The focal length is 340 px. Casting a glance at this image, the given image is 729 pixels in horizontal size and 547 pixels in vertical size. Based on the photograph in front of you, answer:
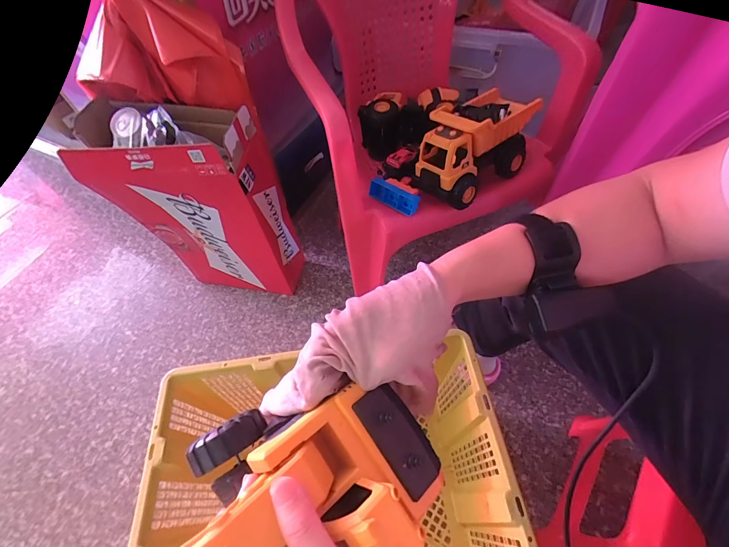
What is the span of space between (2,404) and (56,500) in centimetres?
28.6

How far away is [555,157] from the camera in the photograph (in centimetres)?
75.7

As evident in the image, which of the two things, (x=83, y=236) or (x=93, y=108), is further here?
(x=83, y=236)

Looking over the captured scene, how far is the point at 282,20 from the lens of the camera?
1.755 feet

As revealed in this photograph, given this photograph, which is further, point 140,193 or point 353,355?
point 140,193

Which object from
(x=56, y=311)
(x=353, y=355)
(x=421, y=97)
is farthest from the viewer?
(x=56, y=311)

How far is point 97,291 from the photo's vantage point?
949mm

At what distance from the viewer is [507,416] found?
727mm

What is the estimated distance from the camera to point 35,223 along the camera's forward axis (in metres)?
1.108

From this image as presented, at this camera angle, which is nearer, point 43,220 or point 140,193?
point 140,193

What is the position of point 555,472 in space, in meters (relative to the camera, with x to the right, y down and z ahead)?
(0.368, 0.383, 0.662)

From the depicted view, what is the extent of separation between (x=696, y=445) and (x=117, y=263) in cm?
125.2

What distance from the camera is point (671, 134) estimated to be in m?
0.445

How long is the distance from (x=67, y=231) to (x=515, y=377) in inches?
53.42

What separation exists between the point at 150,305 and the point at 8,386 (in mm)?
340

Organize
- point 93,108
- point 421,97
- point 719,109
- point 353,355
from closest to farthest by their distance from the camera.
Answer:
point 353,355
point 719,109
point 93,108
point 421,97

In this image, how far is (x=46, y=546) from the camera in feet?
2.099

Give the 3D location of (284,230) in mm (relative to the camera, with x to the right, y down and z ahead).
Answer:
(-184, -98, 794)

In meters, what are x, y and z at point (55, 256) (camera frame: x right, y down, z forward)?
(-0.919, -0.050, 1.024)

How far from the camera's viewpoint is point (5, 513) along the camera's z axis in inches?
26.48

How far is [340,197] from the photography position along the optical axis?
56.6 cm

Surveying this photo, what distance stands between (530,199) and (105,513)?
3.401 feet

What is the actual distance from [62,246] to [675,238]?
1395 millimetres
